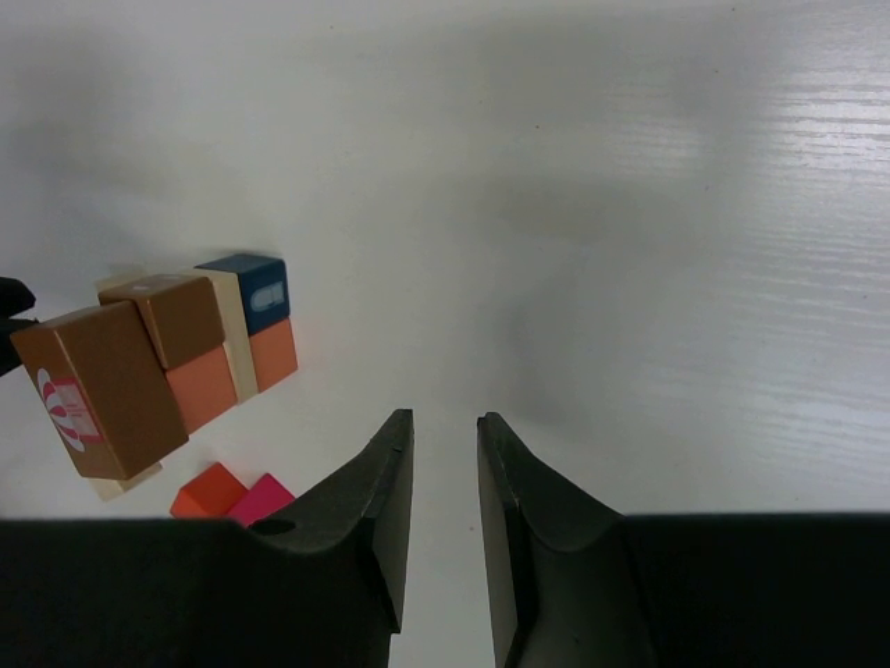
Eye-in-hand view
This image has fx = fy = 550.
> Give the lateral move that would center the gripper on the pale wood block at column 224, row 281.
From here, 9.4 centimetres left.
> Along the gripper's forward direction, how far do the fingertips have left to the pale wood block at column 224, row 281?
The pale wood block at column 224, row 281 is 8.9 centimetres ahead.
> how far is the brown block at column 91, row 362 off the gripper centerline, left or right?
Approximately 12.1 centimetres left.
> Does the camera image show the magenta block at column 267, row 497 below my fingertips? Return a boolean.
True.
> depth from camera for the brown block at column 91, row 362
About 18.4 centimetres from the camera.
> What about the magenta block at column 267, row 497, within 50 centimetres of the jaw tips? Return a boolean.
True
